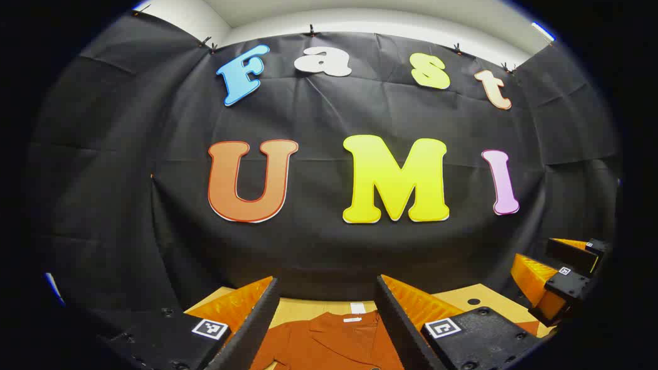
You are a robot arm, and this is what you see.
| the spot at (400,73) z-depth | 64.1 centimetres |
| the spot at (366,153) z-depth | 57.9 centimetres |
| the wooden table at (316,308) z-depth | 52.5 centimetres |
